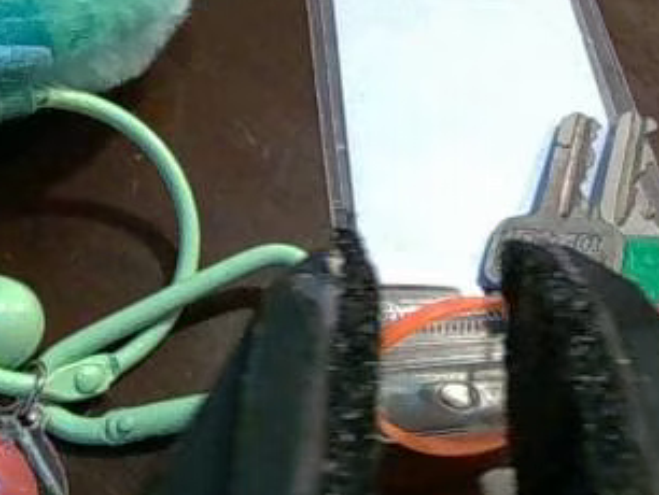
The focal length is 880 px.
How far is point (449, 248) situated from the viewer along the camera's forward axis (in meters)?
0.15

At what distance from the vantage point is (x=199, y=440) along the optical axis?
0.256 ft

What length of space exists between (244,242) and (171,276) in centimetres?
1.3

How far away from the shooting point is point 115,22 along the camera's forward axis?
4.95 inches

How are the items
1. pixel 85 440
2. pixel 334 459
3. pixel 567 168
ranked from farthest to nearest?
1. pixel 567 168
2. pixel 85 440
3. pixel 334 459

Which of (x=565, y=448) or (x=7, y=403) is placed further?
(x=7, y=403)

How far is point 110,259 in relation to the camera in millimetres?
138

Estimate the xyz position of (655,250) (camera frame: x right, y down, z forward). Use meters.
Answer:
(0.054, 0.000, 0.142)

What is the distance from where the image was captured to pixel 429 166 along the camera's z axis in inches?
6.25

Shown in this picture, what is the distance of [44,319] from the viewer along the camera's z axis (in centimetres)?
12.9

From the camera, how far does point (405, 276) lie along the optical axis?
14.5cm

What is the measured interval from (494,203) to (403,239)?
20 mm

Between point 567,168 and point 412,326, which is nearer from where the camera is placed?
point 412,326

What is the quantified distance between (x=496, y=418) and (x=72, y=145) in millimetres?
83

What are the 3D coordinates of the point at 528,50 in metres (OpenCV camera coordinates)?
(0.042, -0.042, 0.181)

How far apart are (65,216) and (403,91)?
0.222ft

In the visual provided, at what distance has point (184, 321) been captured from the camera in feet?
0.44

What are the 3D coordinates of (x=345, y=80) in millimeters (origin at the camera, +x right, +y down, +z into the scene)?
(3, -32, 166)

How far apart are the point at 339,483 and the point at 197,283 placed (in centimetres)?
6.4

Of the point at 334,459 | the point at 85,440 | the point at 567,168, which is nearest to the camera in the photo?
the point at 334,459

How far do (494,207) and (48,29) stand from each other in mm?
81

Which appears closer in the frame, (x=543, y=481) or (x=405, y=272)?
(x=543, y=481)

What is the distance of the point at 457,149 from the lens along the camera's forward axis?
6.39 inches
